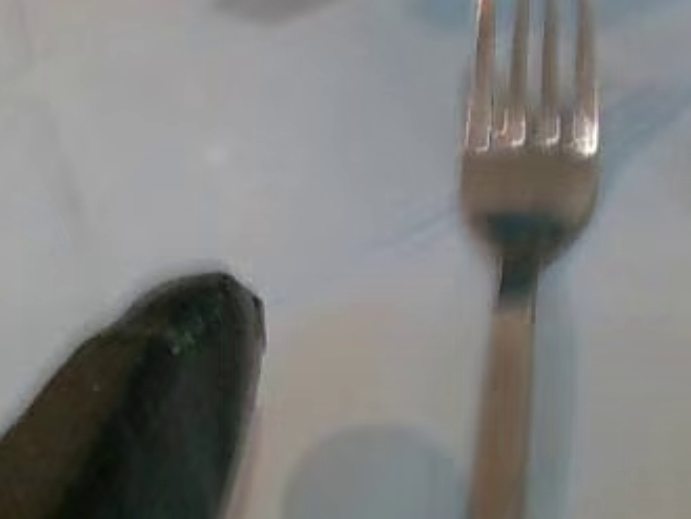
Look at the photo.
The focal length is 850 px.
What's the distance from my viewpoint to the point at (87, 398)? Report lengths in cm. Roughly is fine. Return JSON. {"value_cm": 7}
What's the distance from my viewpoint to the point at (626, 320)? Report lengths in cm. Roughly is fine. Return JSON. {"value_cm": 12}
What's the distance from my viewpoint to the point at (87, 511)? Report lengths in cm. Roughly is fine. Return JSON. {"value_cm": 6}
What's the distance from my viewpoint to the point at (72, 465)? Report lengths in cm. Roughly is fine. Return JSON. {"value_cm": 7}
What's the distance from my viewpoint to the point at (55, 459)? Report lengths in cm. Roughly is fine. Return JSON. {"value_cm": 7}
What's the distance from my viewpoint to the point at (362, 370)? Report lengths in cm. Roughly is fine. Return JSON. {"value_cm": 12}
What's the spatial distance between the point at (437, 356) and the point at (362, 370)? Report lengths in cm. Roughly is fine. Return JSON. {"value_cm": 1}
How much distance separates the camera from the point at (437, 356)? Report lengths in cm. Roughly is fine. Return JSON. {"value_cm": 12}
